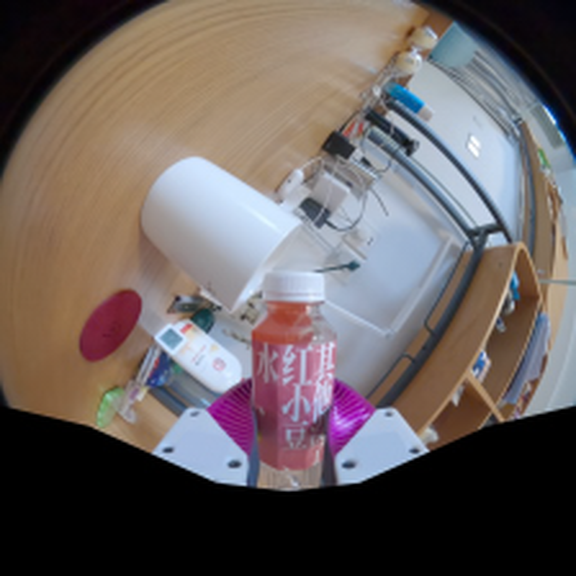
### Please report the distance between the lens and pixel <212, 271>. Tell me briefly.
About 11.5 cm.

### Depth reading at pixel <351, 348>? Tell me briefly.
Estimated at 57.9 cm.

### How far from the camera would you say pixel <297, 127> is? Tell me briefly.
The camera is 21.8 cm from pixel <297, 127>.

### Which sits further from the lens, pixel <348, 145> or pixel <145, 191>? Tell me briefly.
That would be pixel <348, 145>.

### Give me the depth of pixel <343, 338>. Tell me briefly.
Looks like 57.7 cm.

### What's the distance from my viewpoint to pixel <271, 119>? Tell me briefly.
16.3 cm.

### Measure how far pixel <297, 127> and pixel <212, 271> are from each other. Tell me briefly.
approx 21.5 cm

